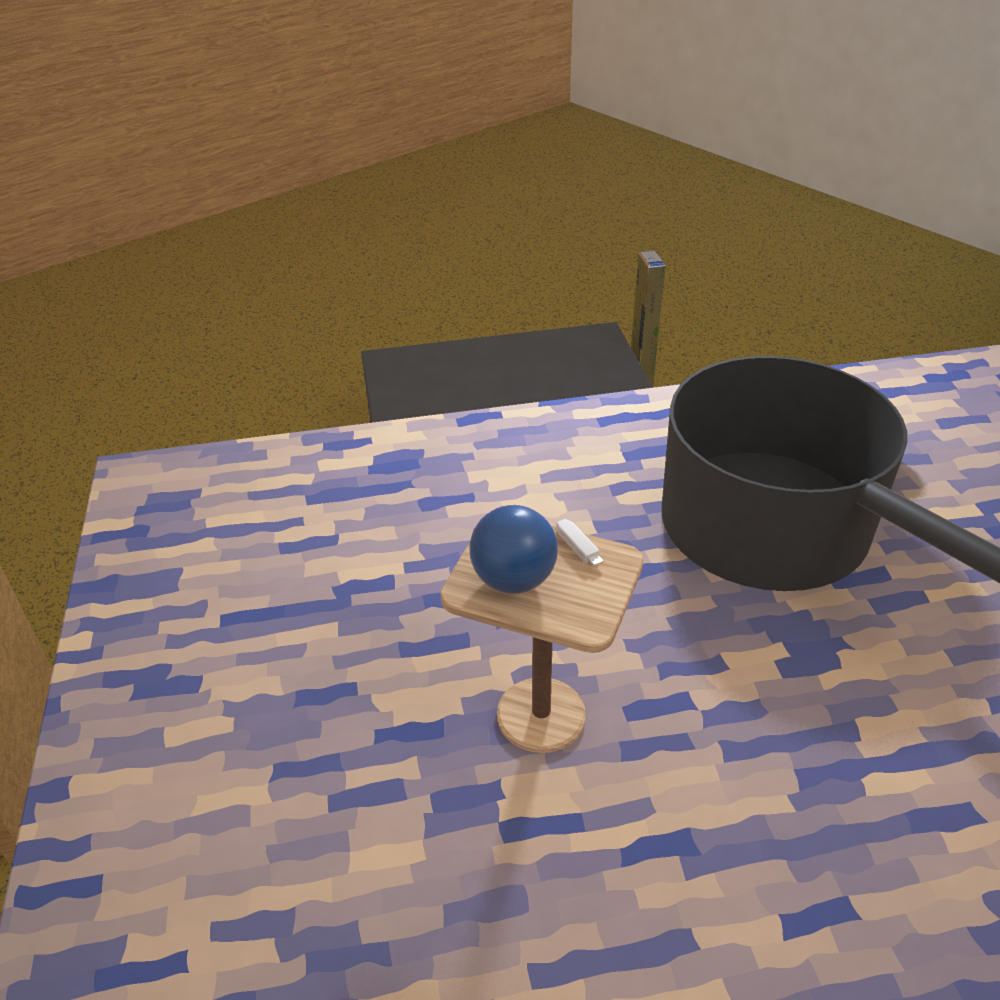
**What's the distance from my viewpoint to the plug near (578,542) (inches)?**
Looks like 25.6 inches.

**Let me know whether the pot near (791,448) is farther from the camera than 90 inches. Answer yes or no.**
No

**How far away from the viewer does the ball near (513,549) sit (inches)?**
It's 23.2 inches away.

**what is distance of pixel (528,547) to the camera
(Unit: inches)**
23.2 inches, roughly.

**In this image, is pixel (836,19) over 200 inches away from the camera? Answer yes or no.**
No

